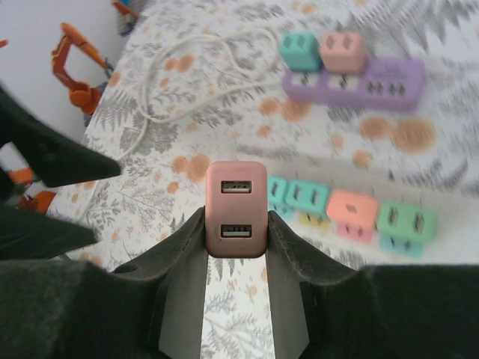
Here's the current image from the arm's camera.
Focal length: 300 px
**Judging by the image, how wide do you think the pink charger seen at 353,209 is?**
1.6 inches

